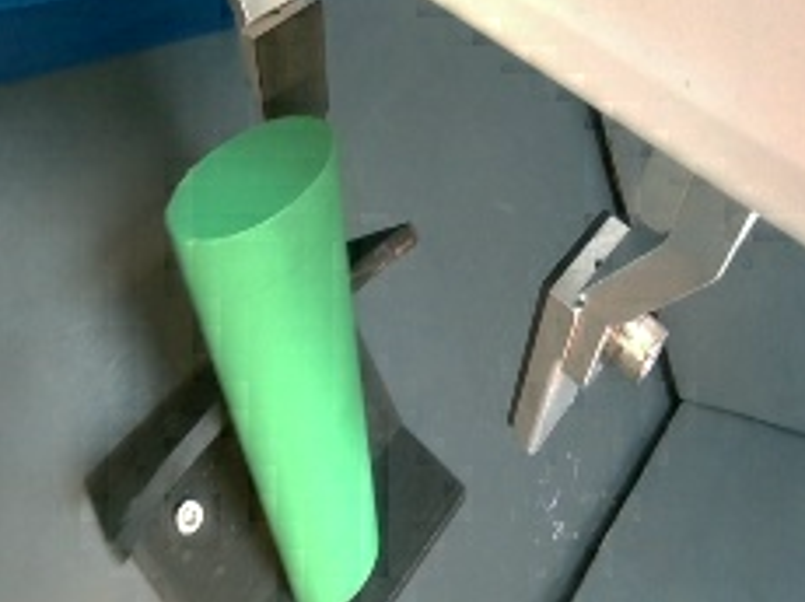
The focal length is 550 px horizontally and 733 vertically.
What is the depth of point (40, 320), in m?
0.194
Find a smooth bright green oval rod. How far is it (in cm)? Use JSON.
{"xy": [257, 229], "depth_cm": 11.7}
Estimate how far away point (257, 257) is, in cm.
12.0
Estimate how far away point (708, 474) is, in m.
0.384
